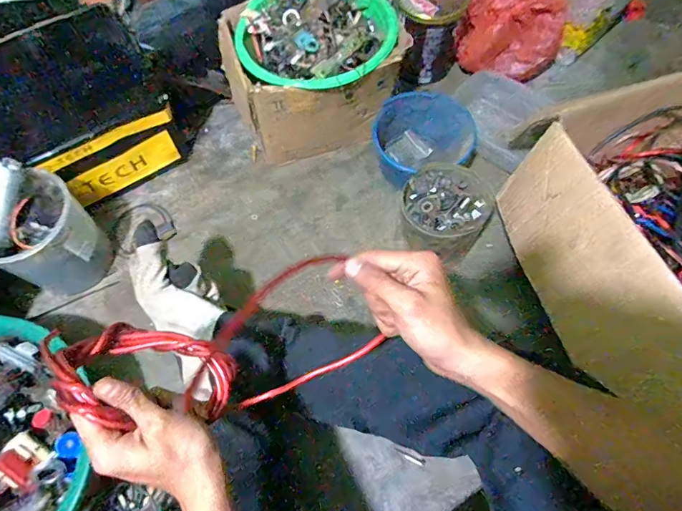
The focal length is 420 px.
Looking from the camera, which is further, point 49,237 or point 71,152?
point 71,152

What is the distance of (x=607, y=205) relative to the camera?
22.36 inches

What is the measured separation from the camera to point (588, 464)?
1.025ft

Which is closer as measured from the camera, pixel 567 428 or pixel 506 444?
pixel 567 428

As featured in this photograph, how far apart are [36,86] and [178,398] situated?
0.61 metres

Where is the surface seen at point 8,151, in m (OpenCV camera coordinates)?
(-0.519, -0.162, 0.649)

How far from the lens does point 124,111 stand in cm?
76.2

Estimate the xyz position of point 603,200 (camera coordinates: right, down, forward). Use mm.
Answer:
(341, -70, 570)

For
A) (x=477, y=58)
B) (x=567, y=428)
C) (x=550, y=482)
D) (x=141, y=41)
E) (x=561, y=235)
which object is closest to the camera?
(x=567, y=428)

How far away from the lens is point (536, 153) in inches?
27.21

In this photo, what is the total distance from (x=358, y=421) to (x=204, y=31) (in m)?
0.76

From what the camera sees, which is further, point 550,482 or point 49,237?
point 49,237

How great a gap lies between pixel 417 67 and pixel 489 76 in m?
0.15

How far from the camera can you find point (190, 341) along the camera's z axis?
1.275 ft

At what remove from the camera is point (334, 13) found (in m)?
0.73

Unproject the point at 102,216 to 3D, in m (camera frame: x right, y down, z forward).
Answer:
(-0.470, -0.076, 0.820)

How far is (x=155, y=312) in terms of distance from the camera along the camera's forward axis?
532 millimetres

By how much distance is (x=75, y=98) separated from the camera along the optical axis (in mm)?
714

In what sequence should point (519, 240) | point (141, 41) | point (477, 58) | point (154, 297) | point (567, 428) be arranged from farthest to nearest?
point (477, 58)
point (141, 41)
point (519, 240)
point (154, 297)
point (567, 428)

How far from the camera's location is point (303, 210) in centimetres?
77.6

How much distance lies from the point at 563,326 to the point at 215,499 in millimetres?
548

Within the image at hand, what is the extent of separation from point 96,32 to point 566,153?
0.78 meters

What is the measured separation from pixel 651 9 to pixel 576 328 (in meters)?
0.98
